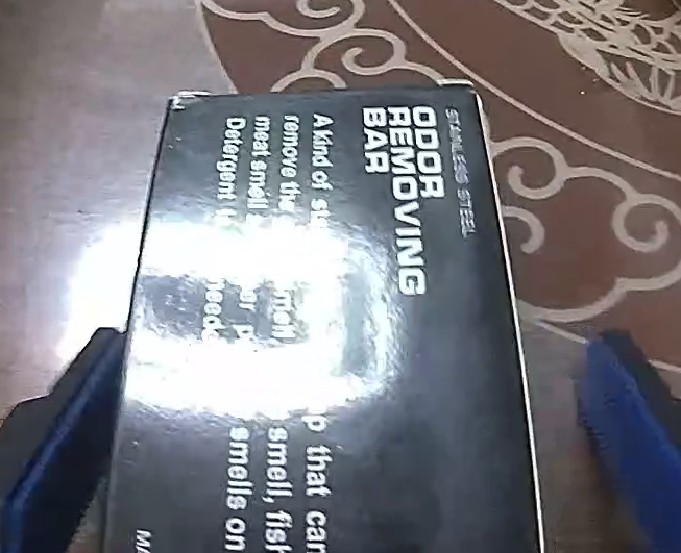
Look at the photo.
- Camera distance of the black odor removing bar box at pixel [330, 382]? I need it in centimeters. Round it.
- around 11 cm
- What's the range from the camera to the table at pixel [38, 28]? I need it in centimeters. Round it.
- around 18 cm
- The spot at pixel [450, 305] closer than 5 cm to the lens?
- no
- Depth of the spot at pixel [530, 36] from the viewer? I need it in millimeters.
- around 171 mm
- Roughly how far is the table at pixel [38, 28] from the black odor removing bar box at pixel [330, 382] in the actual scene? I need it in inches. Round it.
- around 6 in
